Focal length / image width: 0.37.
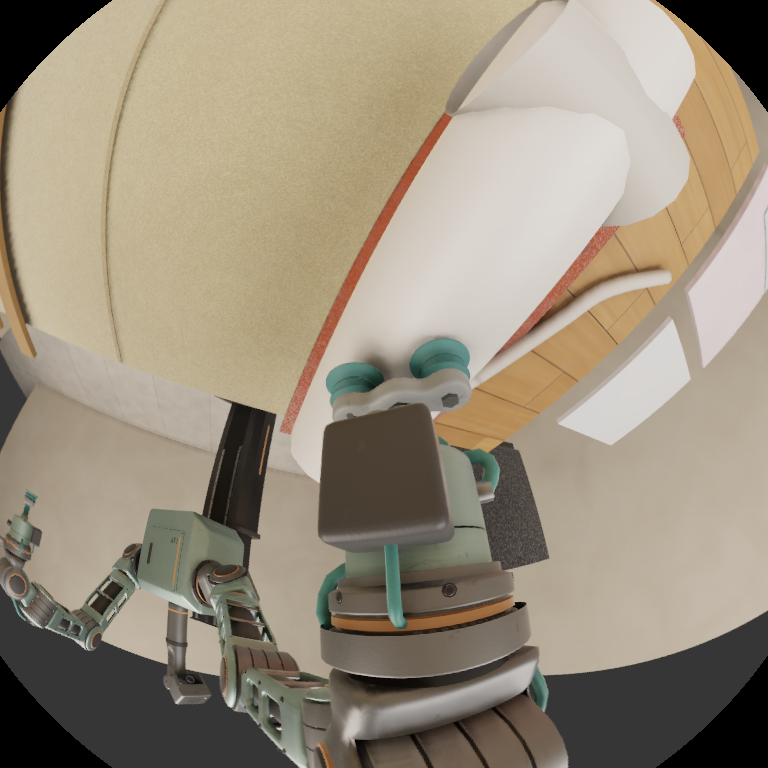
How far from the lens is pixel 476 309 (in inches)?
5.01

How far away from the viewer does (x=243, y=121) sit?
0.183 metres

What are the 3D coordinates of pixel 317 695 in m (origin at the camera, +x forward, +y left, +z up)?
(0.077, 0.033, -0.157)

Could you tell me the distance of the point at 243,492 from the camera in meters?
0.813

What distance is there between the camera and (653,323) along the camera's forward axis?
1112 mm

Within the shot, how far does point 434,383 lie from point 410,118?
0.288 meters

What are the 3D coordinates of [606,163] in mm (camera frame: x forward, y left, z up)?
(68, -97, 96)

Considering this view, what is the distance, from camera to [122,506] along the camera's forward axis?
4.611 feet

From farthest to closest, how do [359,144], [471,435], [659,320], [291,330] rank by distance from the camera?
1. [659,320]
2. [471,435]
3. [291,330]
4. [359,144]

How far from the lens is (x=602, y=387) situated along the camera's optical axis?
0.537 m

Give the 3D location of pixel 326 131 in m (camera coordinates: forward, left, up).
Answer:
(0.210, 0.060, 0.265)

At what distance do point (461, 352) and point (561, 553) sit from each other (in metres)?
1.868

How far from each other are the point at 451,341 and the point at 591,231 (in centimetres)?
9.6

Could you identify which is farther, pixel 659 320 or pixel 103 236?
pixel 659 320

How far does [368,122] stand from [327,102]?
0.050 meters

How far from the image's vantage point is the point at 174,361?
0.427m

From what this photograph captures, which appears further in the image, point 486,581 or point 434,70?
point 434,70

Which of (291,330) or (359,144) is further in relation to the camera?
(291,330)

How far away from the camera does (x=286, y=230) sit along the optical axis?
29.3cm

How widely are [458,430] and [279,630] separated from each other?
2169 mm

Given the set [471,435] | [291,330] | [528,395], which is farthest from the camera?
[471,435]

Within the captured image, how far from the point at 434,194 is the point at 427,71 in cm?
23.8

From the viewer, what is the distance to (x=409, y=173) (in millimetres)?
251
